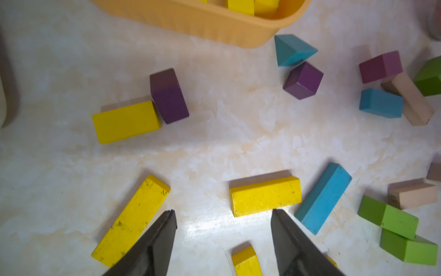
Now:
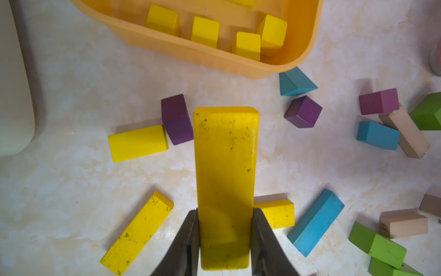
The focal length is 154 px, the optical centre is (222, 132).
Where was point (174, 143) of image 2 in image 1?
[167, 122]
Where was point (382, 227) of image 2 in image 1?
[391, 199]
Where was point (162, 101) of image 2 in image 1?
[151, 76]
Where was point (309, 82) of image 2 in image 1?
[308, 46]
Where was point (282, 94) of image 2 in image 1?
[279, 64]
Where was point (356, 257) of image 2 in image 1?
[367, 232]
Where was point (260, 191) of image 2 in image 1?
[263, 169]
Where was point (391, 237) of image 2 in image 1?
[402, 207]
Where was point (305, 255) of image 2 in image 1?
[314, 233]
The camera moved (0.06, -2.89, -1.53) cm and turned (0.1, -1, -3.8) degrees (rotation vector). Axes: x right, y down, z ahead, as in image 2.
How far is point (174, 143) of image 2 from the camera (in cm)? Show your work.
Same point in image 1: (167, 122)
Lens distortion: small
Without the rotation = (167, 122) rotated by (-0.1, 1, 3.8) degrees = (171, 119)
Parallax in y = 119 - 143 = -24 px
Pixels from centre = 119 - 132 = -13 px
Depth = (focal length · move down - pixels from centre · move ahead) / parallax = (154 · (-2.89) - (-13) · (-1.53)) / (-24) = (-445.06 - 19.89) / (-24) = -464.95 / (-24) = 19.4 cm
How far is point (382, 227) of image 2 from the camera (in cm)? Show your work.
Same point in image 1: (391, 199)
Lens distortion: small, but non-square pixels can throw off triangulation
Depth by eye ≈ 24.8 cm
